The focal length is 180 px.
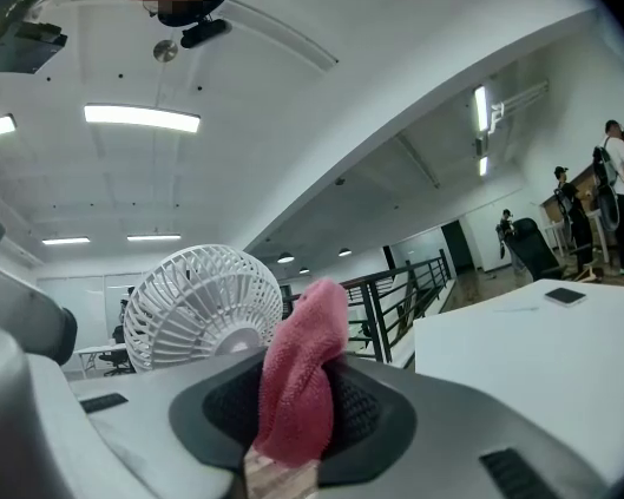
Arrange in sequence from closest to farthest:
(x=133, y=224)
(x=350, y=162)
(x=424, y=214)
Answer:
(x=350, y=162), (x=133, y=224), (x=424, y=214)

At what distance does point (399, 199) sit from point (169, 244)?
7.138 meters

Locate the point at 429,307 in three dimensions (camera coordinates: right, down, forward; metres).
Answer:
(2.168, 1.025, 2.857)

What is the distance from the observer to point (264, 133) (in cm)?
264.6

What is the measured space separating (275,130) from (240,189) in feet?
5.065

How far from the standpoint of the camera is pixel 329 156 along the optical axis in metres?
1.773

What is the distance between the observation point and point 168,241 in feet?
13.330

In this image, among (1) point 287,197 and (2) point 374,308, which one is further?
(1) point 287,197

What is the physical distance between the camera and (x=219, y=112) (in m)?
2.026

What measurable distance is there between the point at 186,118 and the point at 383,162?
3793mm

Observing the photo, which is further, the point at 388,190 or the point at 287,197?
the point at 388,190

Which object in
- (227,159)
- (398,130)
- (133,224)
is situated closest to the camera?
(398,130)

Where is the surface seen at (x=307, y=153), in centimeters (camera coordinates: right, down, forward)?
(-4.5, -116.9, 204.0)

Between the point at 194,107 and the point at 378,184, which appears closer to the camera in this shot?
the point at 194,107

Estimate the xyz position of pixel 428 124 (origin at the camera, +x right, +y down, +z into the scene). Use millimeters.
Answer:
(2341, -2484, 2823)

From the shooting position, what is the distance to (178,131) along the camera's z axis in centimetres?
204.1

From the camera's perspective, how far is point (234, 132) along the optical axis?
2431 mm

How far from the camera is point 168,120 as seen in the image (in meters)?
1.195

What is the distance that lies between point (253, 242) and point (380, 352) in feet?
8.959

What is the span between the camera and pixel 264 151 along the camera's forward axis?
8.889 ft

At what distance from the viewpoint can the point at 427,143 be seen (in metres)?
3.347

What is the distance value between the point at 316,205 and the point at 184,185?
3.281 metres

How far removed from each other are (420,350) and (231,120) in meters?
3.232
